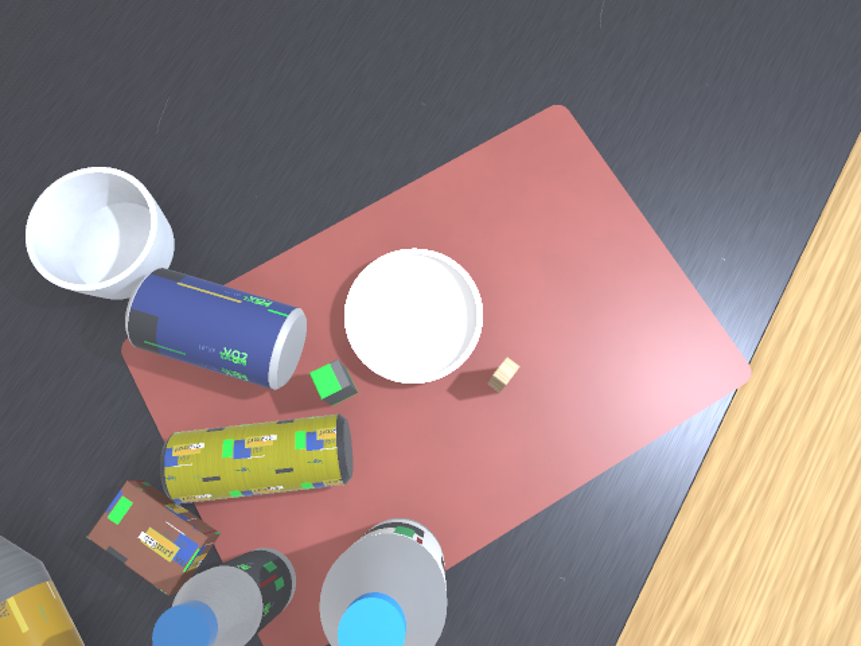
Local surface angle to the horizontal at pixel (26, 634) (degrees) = 34
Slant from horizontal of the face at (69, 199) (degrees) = 83
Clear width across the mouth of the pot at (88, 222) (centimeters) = 9.4
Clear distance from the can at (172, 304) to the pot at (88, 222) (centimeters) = 1.1
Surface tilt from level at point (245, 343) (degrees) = 16
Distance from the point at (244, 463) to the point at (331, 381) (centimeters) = 8.5
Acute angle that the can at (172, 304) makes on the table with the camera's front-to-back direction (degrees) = 71
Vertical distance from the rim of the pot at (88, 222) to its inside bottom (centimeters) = 4.7
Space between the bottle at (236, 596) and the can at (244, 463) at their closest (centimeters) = 4.0
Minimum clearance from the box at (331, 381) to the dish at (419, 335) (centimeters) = 1.3
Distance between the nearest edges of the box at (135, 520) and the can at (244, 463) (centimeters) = 0.7
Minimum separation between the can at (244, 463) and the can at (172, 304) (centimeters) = 2.4
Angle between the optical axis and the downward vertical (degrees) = 13
